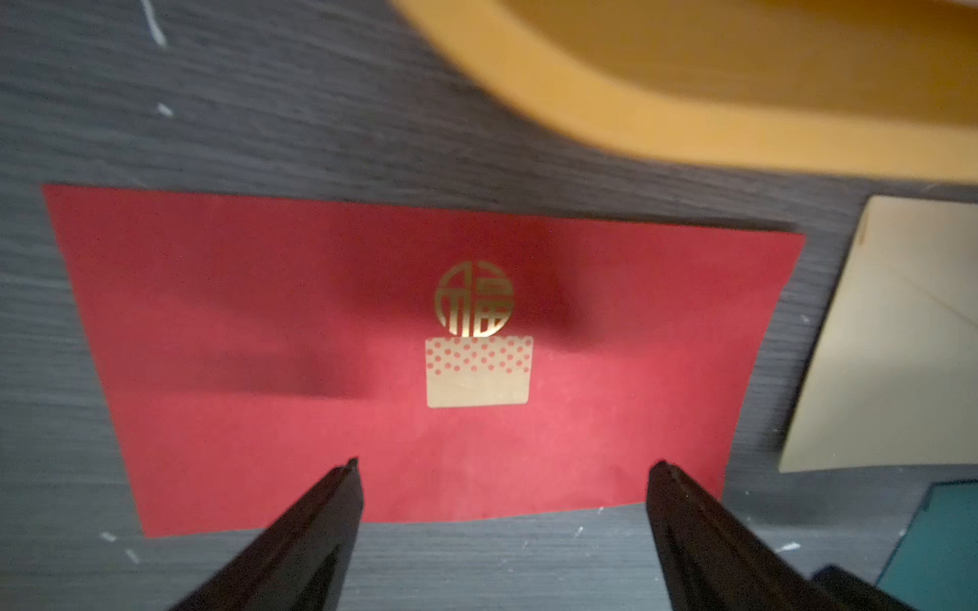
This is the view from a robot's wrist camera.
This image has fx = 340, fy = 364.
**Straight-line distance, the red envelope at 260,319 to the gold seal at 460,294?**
Somewhere around 60 mm.

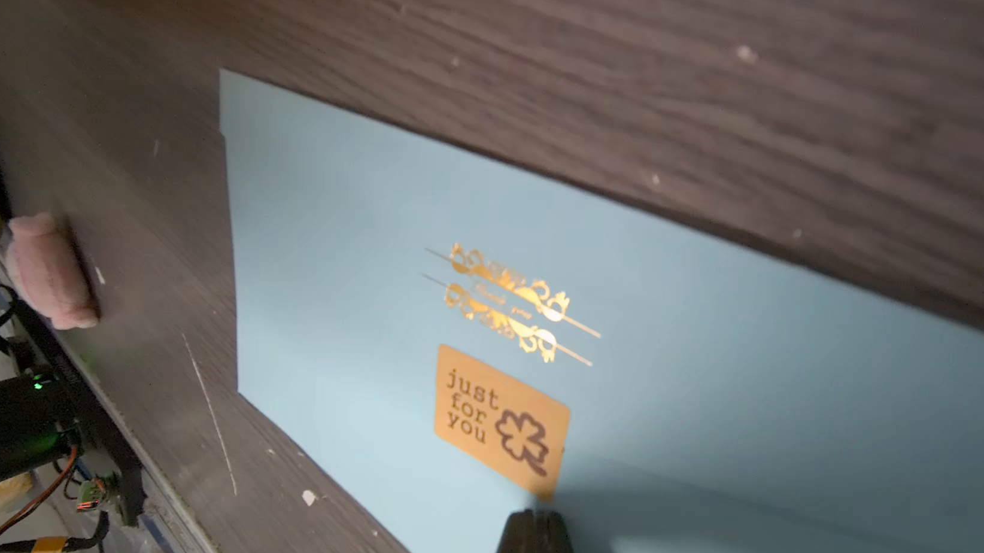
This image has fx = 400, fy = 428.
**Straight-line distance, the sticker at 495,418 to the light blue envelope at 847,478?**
Somewhere around 63 mm.

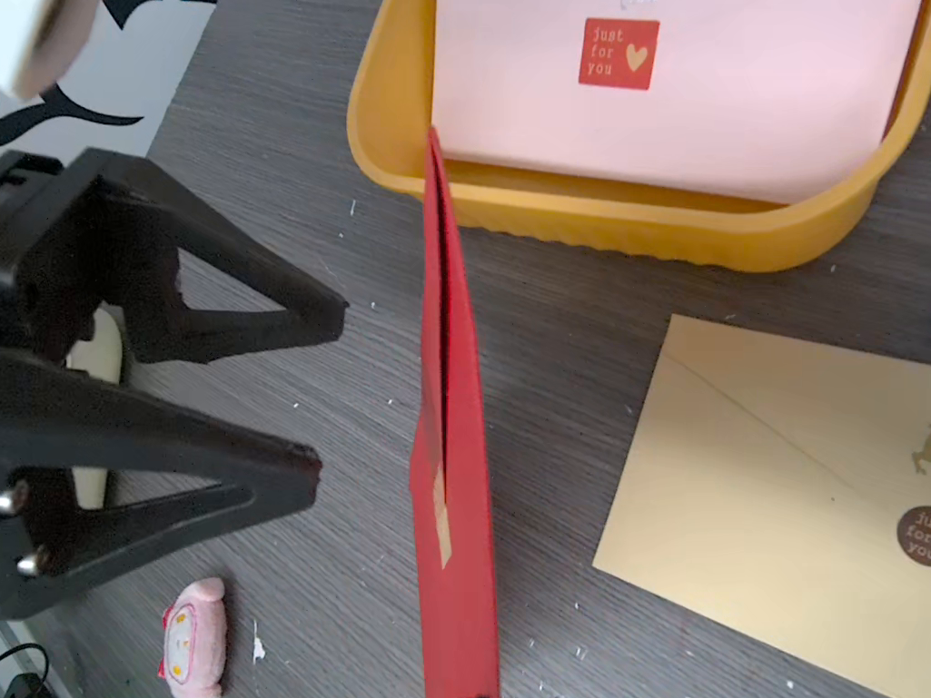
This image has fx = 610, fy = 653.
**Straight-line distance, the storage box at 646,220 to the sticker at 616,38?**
Somewhere around 97 mm.

